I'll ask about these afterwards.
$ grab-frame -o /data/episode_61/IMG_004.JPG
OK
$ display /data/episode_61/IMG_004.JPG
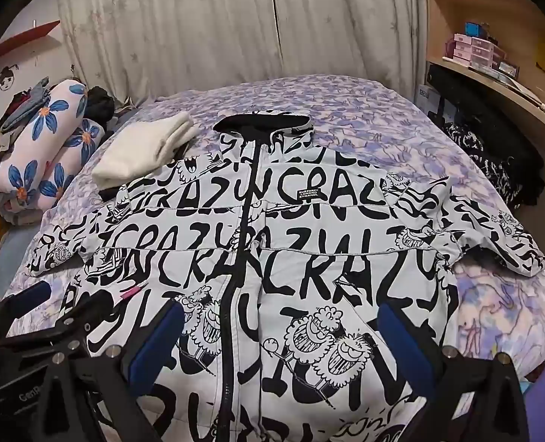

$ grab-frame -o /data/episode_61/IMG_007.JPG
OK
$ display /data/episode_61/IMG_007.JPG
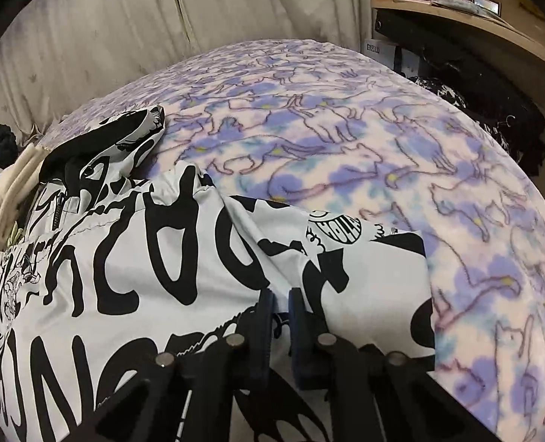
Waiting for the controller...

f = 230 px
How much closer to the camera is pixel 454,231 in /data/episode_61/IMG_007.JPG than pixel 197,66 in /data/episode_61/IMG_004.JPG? 102.6cm
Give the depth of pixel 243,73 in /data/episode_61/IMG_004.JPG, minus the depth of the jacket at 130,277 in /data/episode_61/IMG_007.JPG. 109.2cm
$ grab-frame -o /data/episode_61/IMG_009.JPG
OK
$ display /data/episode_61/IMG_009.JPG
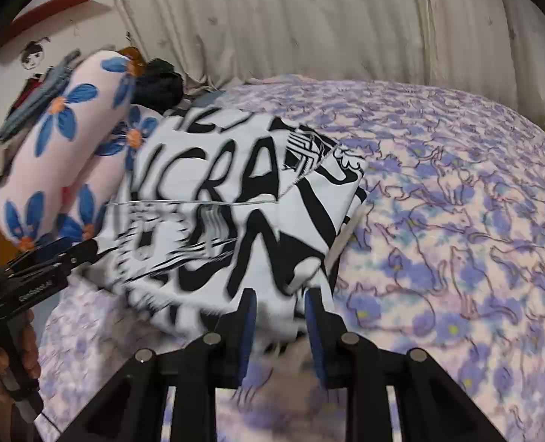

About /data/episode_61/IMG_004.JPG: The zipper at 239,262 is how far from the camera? 33.3cm
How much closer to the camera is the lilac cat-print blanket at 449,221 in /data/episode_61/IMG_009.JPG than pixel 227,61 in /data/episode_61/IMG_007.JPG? 27.4cm
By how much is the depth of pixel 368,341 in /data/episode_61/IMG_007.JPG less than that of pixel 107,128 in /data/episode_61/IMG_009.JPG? 40.8cm
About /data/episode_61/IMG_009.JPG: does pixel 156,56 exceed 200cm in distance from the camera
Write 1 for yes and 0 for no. 0
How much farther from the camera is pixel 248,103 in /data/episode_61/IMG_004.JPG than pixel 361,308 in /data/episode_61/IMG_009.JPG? 58.6cm
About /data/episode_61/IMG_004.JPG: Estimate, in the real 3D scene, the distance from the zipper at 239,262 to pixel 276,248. 5.9cm
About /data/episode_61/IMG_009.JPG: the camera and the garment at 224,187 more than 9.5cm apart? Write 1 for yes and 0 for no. 1
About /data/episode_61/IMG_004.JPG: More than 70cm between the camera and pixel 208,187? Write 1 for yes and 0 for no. 0
